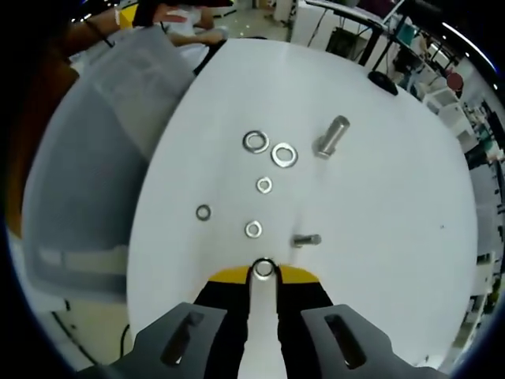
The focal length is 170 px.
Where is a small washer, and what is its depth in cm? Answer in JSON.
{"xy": [281, 146], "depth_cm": 21.5}
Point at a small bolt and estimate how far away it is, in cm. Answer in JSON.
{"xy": [312, 238], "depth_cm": 12.4}
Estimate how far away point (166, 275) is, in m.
0.162
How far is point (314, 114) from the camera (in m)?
0.238
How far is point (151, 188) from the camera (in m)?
0.192
